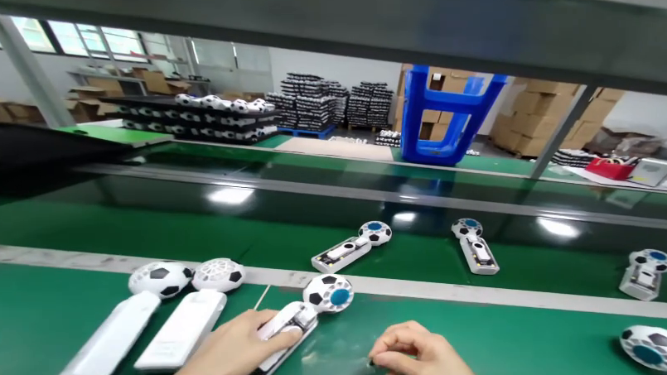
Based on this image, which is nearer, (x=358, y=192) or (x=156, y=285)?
(x=156, y=285)

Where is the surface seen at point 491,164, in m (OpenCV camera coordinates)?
(0.778, -0.152, 1.188)

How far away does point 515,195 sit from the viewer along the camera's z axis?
38.85 inches

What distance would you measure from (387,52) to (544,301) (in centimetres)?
99.0

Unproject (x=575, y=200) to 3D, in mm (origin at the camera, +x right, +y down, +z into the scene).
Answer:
(1393, 90, 1259)

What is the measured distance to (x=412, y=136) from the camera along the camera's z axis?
1072mm

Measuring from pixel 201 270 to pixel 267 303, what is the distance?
0.108m

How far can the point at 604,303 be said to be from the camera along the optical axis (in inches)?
12.23

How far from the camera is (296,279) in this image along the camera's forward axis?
1.345 feet

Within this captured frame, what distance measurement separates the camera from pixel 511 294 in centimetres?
34.4

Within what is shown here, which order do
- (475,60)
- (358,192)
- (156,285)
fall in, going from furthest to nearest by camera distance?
(475,60)
(358,192)
(156,285)

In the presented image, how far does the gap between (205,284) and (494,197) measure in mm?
1091

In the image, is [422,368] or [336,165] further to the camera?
[336,165]

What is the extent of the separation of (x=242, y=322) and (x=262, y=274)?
141 mm

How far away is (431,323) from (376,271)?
0.145 m

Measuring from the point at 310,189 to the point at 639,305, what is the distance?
2.355 feet

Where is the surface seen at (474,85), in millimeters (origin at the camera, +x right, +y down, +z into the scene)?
(618, -588, 1118)

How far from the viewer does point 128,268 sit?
0.440m

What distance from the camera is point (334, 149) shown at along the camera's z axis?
1.261 m

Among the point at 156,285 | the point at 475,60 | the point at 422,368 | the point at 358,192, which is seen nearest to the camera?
the point at 422,368

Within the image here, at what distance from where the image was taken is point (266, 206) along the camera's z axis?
2.094 meters

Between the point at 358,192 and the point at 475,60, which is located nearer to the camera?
the point at 358,192

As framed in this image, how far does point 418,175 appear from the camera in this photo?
112.9 cm
